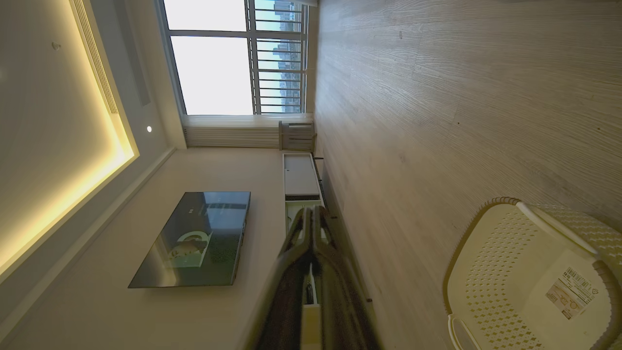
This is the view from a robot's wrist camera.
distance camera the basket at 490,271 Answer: 45.1 cm, roughly.
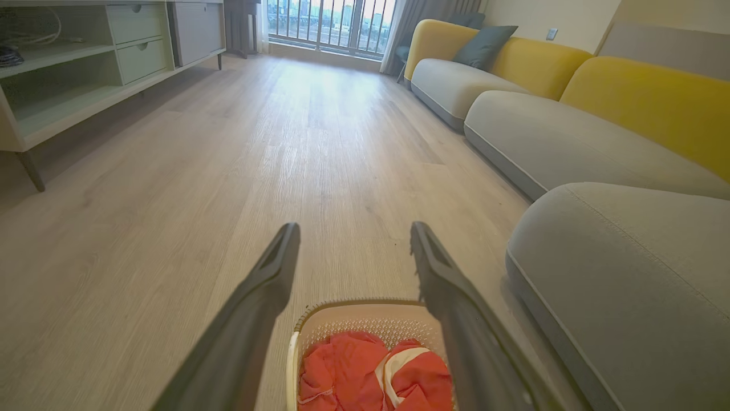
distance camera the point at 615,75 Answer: 146.2 cm, roughly.
